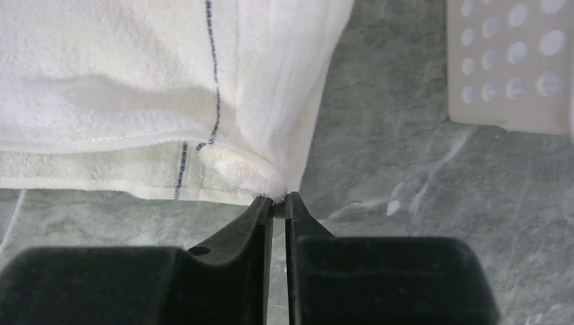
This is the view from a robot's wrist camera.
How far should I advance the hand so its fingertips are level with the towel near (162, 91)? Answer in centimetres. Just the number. 4.4
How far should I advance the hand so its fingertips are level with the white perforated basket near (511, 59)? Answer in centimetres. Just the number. 3.3
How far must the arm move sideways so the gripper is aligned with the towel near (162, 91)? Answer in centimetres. left by 6.2
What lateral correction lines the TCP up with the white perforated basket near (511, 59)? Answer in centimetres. right by 10.0
